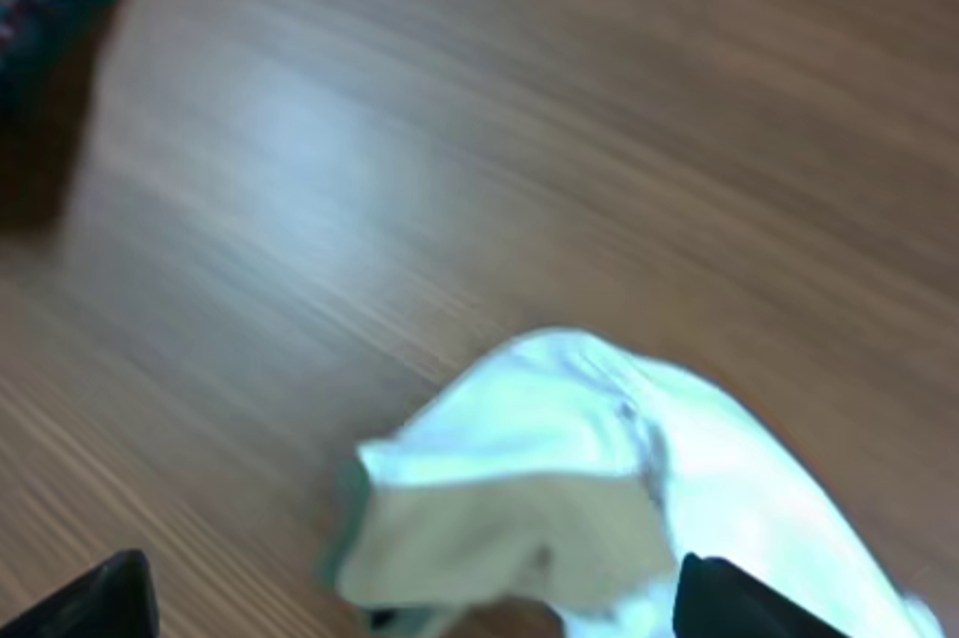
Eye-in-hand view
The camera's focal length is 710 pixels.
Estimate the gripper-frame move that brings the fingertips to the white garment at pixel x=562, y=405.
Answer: right 5.4 centimeters, down 8.4 centimeters, forward 19.0 centimeters
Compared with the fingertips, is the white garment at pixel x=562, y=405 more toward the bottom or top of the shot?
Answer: top
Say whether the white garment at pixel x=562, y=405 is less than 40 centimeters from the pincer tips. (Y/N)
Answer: Y
